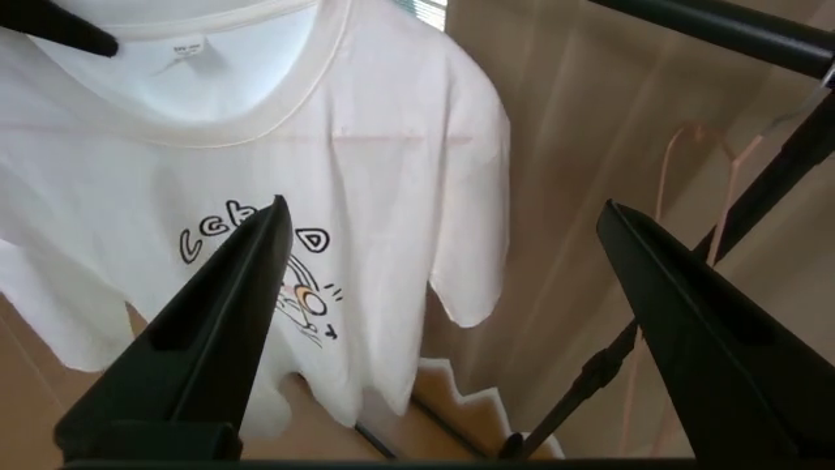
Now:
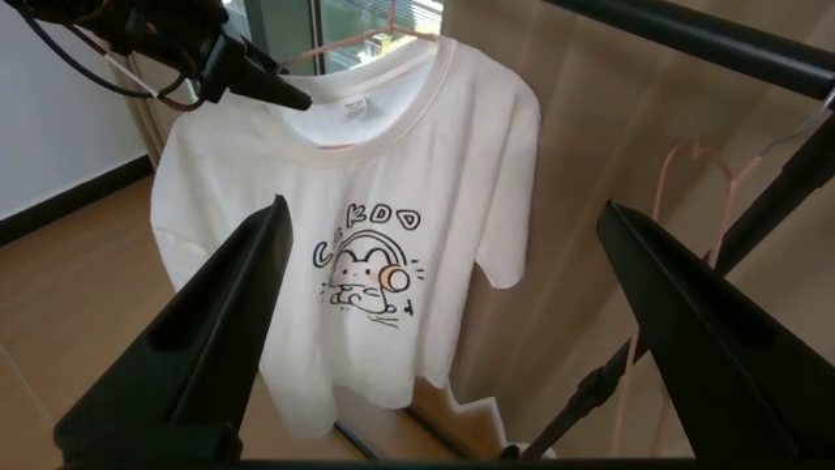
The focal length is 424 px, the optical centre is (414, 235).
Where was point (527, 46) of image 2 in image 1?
[530, 34]
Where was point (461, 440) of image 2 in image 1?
[465, 430]
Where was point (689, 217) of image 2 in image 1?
[691, 202]
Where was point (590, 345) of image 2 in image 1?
[593, 332]
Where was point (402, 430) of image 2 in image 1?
[408, 418]
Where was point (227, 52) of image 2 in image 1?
moved
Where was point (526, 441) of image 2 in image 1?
[528, 430]
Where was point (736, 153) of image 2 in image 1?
[737, 137]
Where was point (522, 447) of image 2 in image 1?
[525, 435]
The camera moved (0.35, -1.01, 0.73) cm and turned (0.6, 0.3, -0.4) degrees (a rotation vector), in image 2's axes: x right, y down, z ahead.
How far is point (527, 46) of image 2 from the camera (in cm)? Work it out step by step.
Same point in image 1: (530, 34)
Lens distortion: small
With the camera's turn undone = (530, 34) rotated by (-0.6, -0.3, 0.4) degrees = (528, 40)
Disparity in y = 40 - 46 = -6 px, too small to triangulate
Estimated depth ~ 53.2 cm
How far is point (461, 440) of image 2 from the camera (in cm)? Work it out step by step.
Same point in image 1: (465, 430)
Lens distortion: small
With the camera's turn undone = (465, 430) rotated by (-0.6, -0.3, 0.4) degrees = (462, 436)
Disparity in y = 436 - 440 = -4 px, too small to triangulate
Estimated depth ~ 117.1 cm
